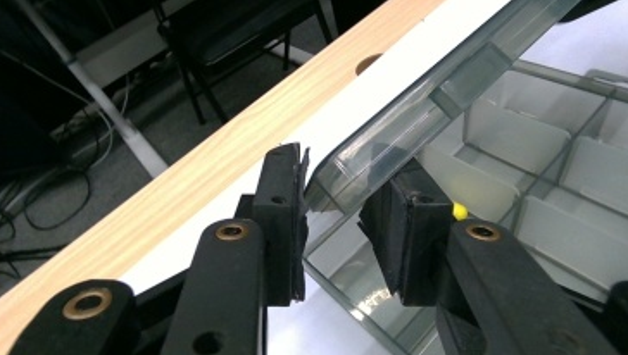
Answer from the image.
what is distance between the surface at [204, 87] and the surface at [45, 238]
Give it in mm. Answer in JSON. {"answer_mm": 817}
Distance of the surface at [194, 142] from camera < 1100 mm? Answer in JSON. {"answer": false}
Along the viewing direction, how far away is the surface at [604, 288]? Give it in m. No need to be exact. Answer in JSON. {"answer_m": 0.18}
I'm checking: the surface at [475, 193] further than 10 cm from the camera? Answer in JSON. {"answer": true}
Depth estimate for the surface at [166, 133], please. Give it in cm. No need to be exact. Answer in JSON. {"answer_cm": 152}
